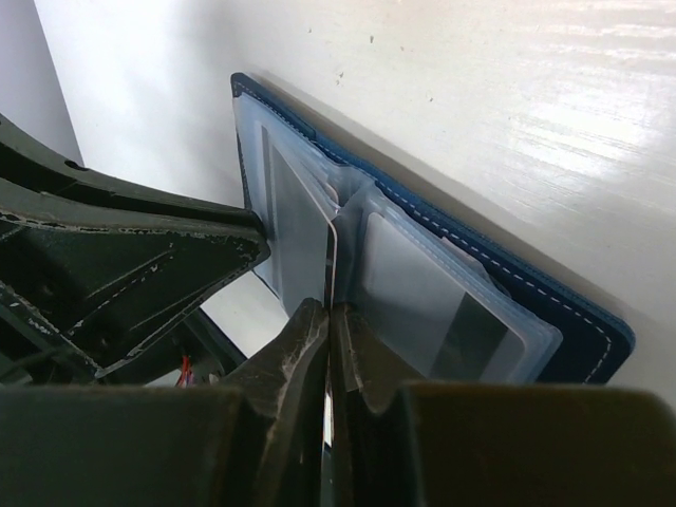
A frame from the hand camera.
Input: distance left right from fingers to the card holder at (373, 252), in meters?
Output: 0.013 right
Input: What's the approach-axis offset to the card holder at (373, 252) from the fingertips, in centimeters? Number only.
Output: 0.6
